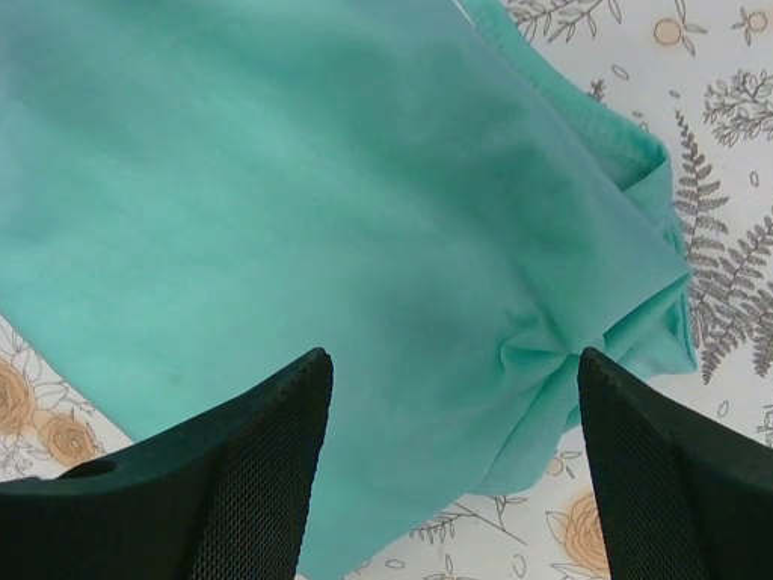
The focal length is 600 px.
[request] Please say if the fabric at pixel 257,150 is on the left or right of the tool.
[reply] Pretty sure it's left.
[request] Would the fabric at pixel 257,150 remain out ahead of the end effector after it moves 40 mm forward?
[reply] Yes.
